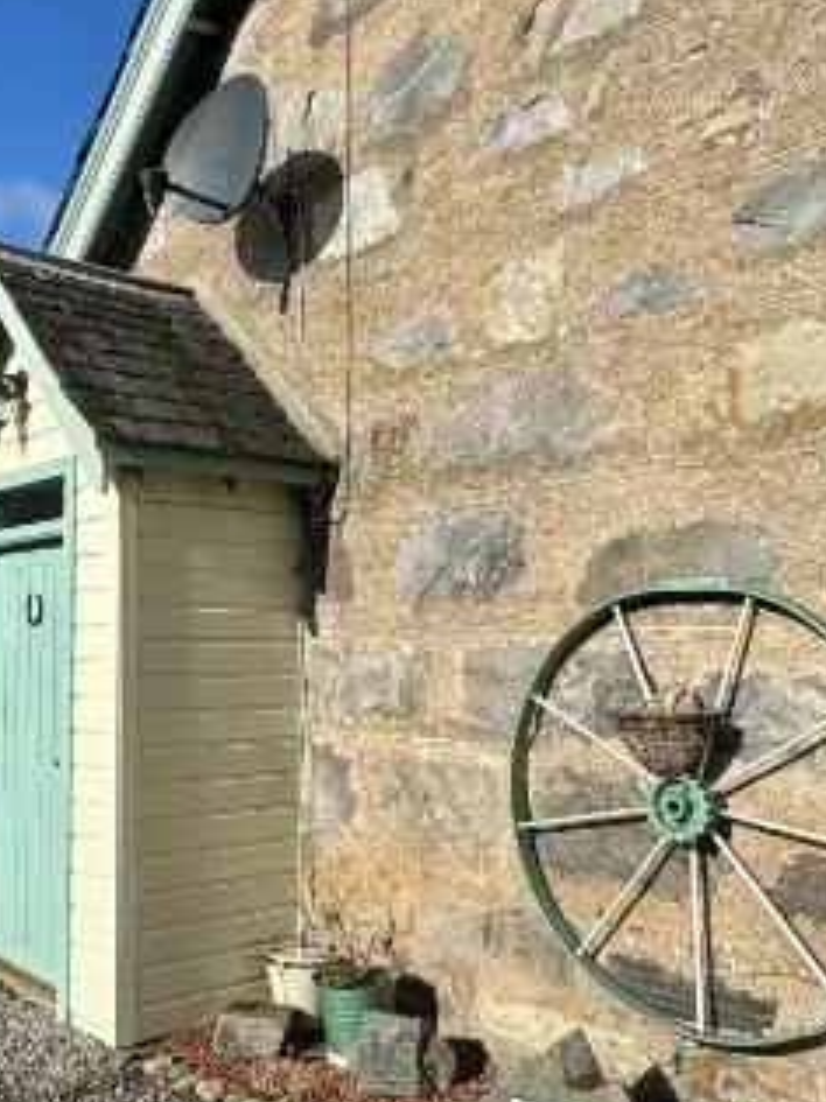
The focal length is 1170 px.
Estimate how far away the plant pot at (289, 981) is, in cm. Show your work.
Edge pixels: (297, 945), (297, 1012)
Physical span ≈ 32.9 cm
Span in the image = 1012 − 945 = 67 px
Distance = focal length × physical span / span in the image = 1170 × 32.9 / 67 = 574.5 cm
